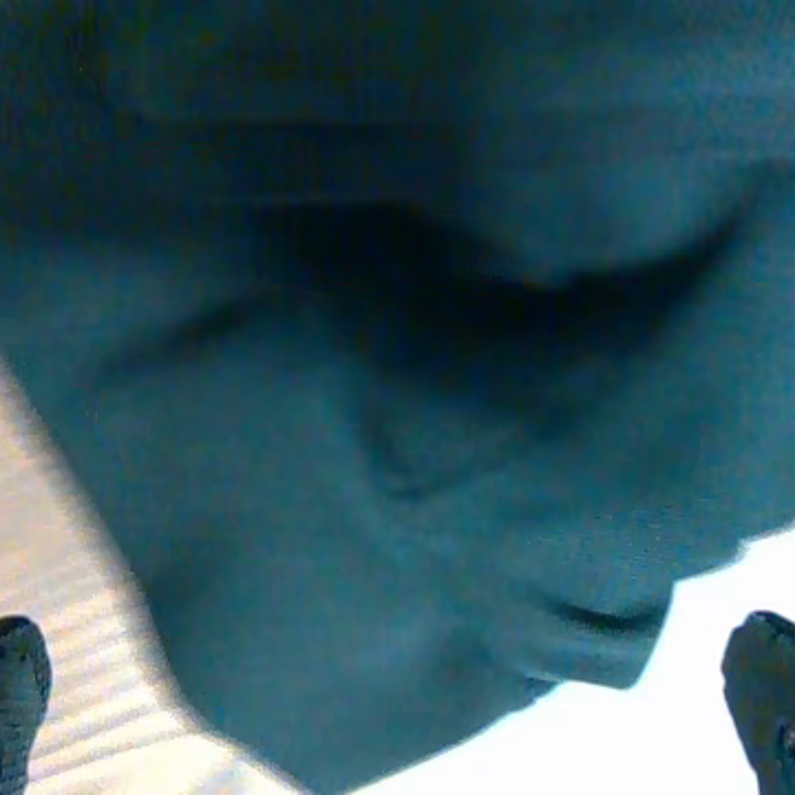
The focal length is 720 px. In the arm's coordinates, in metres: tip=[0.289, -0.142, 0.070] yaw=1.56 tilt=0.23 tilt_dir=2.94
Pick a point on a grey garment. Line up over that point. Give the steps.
Grey garment: at (418, 438)
Going straight down, the gripper lands at: (368, 468)
Error right in the picture ≈ 0.012 m
Error up in the picture ≈ 0.007 m
Picture right, in the arm's axes = (cos(yaw), sin(yaw)) = (cos(1.56), sin(1.56)) = (0.011, 1.000)
Picture up, in the arm's axes = (-sin(yaw), cos(yaw)) = (-1.000, 0.011)
Move = error right · picture right + error up · picture up = 0.012 · (0.011, 1.000) + 0.007 · (-1.000, 0.011) = (-0.007, 0.012) m
Target = tip + move = (0.289, -0.142) + (-0.007, 0.012) = (0.282, -0.130) m
Length of the move = √((-0.007)² + 0.012²) = 0.014 m
Lined up before moving (within 0.02 m)? 0.014 < 0.02, so yes
